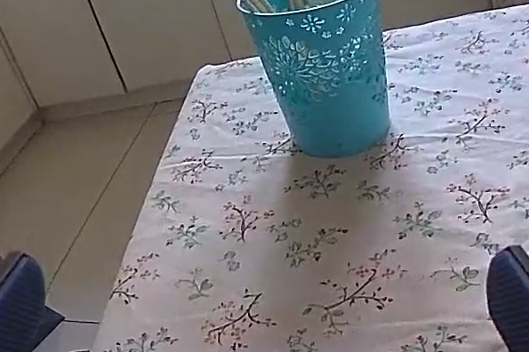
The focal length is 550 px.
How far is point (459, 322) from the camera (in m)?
0.32
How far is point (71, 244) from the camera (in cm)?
121.9
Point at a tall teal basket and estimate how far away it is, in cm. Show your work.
Pixel: (323, 57)
Edges: (266, 72), (383, 52)
Span in the image = √((383 - 266)² + (72 - 52)²) = 119 px
Real span ≈ 10.8 cm
Depth = focal length × real span / span in the image = 550 × 10.8 / 119 = 49.9 cm
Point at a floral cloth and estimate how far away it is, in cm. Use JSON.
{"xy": [293, 301], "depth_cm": 38.1}
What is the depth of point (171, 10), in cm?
151.4
